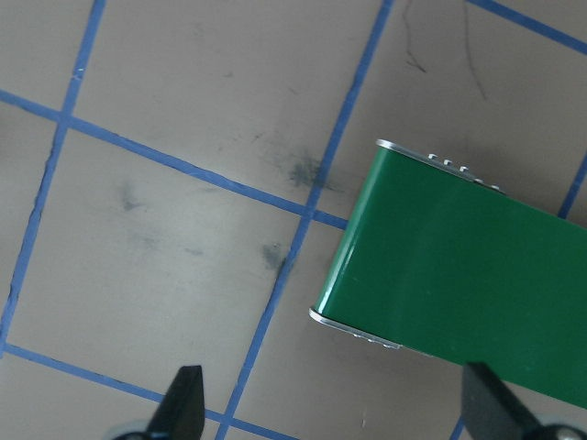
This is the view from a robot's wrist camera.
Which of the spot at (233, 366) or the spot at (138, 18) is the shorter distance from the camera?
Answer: the spot at (138, 18)
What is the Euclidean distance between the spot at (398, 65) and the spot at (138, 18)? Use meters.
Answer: about 0.241 m
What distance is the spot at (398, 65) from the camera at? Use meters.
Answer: about 0.399 m
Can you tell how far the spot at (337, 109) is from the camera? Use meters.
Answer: about 0.402 m
